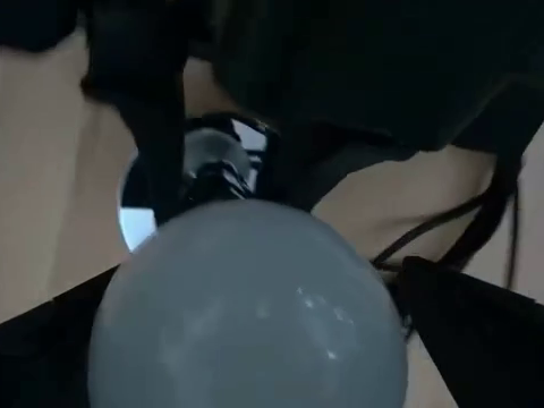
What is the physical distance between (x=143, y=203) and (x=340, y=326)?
15.1 cm

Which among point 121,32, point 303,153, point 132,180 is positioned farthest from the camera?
point 132,180

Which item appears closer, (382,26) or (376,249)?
(382,26)

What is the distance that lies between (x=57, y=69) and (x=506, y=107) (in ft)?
0.637

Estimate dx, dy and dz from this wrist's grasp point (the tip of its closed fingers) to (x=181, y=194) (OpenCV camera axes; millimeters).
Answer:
(-37, -23, 34)

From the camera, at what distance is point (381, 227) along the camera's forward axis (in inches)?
8.86

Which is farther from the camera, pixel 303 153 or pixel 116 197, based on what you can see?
pixel 116 197

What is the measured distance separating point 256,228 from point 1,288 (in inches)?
7.81

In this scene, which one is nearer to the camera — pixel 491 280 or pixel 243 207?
pixel 243 207

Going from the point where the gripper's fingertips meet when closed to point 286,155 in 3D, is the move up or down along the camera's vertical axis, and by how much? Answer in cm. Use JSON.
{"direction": "up", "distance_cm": 3.8}

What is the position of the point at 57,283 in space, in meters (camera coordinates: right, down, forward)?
(-0.122, 0.046, 0.199)

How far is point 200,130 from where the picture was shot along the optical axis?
0.185 metres

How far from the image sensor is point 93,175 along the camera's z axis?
0.190 meters

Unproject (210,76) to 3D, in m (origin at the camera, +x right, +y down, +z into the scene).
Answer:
(-0.032, -0.066, 0.190)

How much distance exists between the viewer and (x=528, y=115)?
13.2cm

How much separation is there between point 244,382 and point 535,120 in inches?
5.23

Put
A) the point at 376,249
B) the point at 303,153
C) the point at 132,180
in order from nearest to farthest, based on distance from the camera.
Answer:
the point at 303,153 → the point at 132,180 → the point at 376,249

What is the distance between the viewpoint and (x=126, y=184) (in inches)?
7.48

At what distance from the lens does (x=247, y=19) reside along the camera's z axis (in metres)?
0.051

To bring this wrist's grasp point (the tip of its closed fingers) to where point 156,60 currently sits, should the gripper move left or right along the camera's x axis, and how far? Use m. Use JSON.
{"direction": "left", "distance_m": 0.033}

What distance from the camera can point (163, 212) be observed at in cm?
14.6

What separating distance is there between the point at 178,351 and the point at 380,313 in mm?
38

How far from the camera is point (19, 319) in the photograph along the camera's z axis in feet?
0.209

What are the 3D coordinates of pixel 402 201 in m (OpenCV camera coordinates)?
(0.076, -0.002, 0.224)

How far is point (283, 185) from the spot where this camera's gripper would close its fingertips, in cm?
4.9

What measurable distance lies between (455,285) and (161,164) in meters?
0.098

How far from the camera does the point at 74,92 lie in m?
0.180
